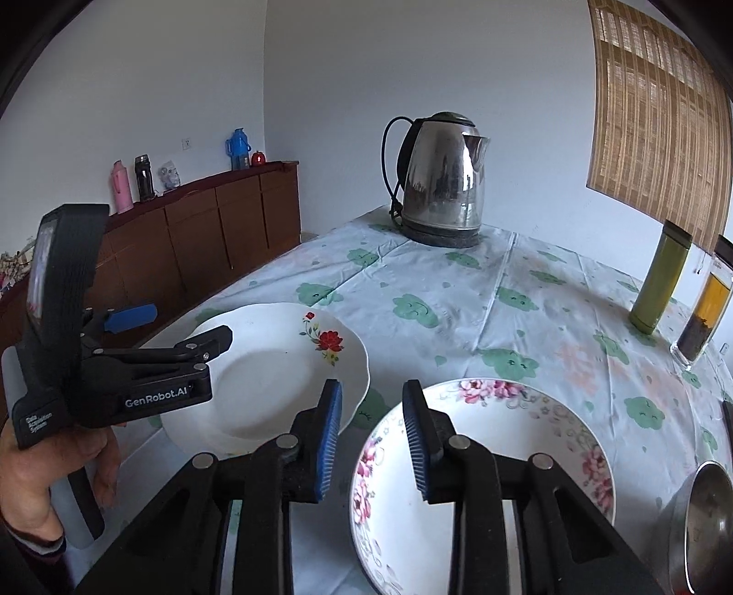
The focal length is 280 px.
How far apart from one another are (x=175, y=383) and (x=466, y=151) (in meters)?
0.494

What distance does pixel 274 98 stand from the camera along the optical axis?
181.1 cm

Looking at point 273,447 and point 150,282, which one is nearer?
point 273,447

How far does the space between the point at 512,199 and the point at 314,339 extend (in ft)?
5.412

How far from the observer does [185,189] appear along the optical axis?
57.50 inches

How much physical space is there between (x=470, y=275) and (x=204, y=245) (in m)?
1.817

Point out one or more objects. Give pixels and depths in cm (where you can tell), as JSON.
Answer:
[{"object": "glass tea bottle", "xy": [706, 311]}, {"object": "pink-flowered plate", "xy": [519, 429], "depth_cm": 17.8}, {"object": "steel kettle", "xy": [440, 178], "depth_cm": 44.3}, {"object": "steel bowl", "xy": [706, 516]}, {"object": "green flask", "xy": [660, 279]}]

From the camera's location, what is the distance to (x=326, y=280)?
0.374 metres

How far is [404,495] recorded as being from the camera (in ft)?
0.492

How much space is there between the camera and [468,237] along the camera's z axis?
0.484 meters

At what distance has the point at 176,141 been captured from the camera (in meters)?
1.421

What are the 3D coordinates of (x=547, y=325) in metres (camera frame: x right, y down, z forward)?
(0.222, 0.013, 0.302)

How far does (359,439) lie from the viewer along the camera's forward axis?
0.624ft

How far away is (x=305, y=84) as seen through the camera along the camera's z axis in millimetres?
1626

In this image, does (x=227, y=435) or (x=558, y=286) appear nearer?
(x=227, y=435)

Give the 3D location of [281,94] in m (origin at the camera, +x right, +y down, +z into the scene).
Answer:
(-0.744, -1.885, 1.760)

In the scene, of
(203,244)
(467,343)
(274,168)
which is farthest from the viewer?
(274,168)

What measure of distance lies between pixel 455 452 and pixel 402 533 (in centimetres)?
11.4
